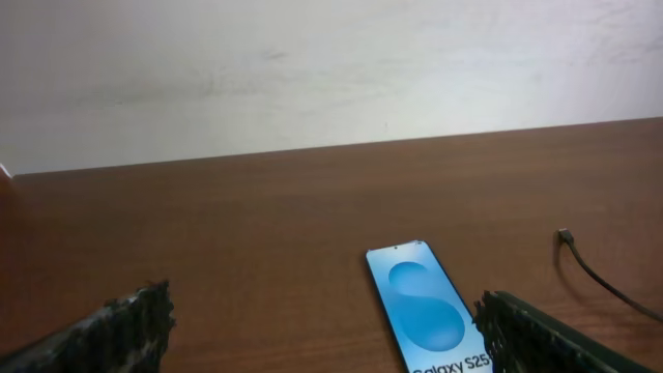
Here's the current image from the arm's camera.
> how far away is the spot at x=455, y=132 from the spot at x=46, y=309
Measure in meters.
roughly 0.648 meters
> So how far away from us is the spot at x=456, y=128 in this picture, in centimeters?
Maybe 63.0 centimeters.
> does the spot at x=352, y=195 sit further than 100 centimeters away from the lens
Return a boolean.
False
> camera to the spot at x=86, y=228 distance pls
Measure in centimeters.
Roughly 46.8 centimeters.
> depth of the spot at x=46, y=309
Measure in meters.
Its depth is about 0.354 meters.
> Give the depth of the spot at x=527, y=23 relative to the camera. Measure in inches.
Around 21.2 inches.
